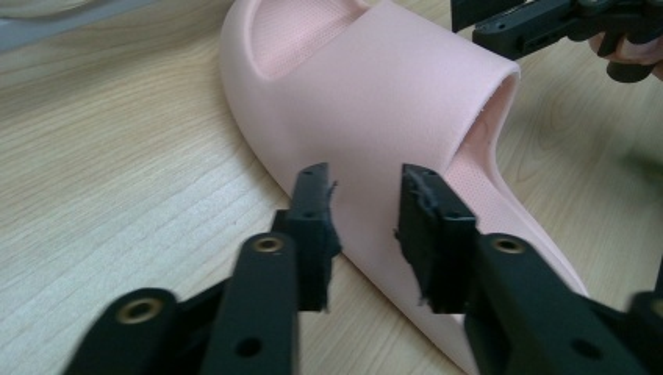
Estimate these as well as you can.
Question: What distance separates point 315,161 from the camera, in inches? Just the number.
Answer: 5.8

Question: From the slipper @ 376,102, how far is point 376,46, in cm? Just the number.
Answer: 2.8

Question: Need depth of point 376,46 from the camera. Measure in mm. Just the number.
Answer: 144

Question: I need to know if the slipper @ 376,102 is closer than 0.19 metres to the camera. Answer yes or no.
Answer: Yes.

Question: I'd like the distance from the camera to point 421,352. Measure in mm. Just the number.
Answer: 165

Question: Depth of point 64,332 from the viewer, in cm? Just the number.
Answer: 12.1

